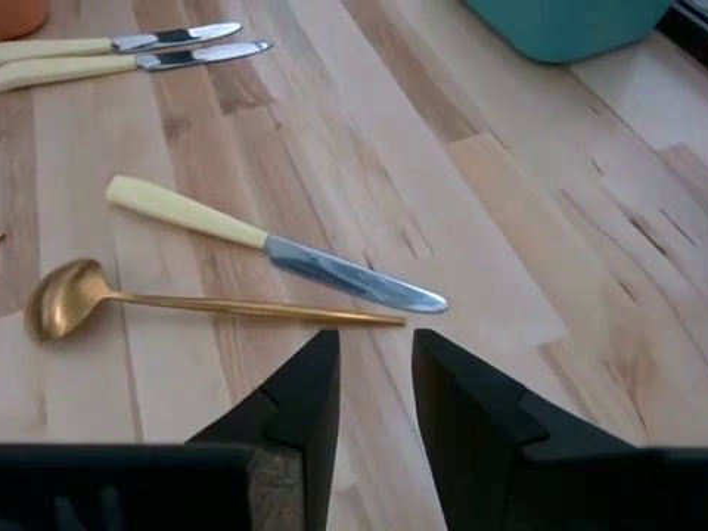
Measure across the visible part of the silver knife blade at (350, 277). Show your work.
Real span ≈ 10.8 cm
Edges: (264, 246), (441, 311)
Span in pixels = √((441 - 264)² + (311 - 246)²) = 189 px
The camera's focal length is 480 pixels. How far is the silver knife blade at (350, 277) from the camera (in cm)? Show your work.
Distance = focal length × real span / span in pixels = 480 × 10.8 / 189 = 27.4 cm
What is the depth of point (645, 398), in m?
0.231
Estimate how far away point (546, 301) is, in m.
0.261
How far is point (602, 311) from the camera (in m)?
0.257
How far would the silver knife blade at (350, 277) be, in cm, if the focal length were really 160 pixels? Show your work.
Distance = focal length × real span / span in pixels = 160 × 10.8 / 189 = 9.1 cm
